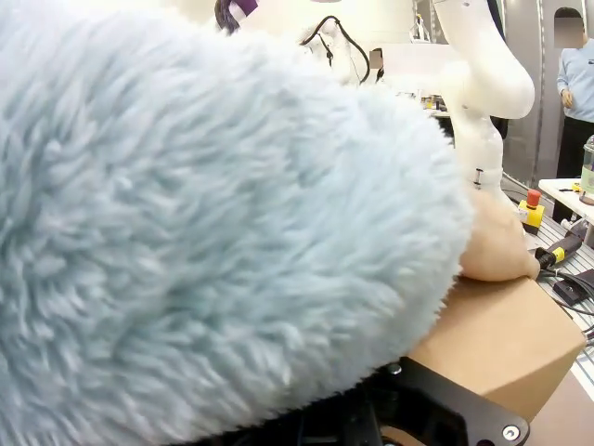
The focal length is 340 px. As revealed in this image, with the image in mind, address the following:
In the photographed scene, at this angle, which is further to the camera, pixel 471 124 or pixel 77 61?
pixel 471 124

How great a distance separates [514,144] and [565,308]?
361.5 centimetres

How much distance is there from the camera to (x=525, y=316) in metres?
0.15

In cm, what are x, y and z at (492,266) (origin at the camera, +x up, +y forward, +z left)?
(-2.2, 16.8, -11.2)

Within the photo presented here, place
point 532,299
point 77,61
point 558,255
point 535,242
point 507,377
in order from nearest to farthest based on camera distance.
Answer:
point 77,61 → point 507,377 → point 532,299 → point 558,255 → point 535,242

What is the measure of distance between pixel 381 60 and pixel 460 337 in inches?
93.15

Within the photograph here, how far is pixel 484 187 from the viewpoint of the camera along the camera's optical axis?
24.34 inches

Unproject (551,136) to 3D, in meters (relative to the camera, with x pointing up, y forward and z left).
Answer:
(0.925, 2.607, -2.601)

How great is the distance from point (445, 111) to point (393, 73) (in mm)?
442

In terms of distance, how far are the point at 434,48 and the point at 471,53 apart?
1.77 m

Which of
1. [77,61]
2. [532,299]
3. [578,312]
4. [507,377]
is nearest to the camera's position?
[77,61]

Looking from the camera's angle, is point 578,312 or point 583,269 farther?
point 583,269

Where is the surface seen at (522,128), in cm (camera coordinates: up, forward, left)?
(109.6, 301.4, -252.8)

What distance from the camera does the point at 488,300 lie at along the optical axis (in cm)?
17.1

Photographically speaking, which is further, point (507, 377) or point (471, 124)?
point (471, 124)

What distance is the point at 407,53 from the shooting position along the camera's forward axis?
1996mm

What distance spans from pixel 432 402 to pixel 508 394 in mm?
82

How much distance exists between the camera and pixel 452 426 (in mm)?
74

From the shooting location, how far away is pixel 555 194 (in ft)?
2.50

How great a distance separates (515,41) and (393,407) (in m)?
4.05

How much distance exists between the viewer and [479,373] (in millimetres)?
127

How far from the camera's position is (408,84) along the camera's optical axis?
208.3cm

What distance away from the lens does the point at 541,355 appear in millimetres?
127
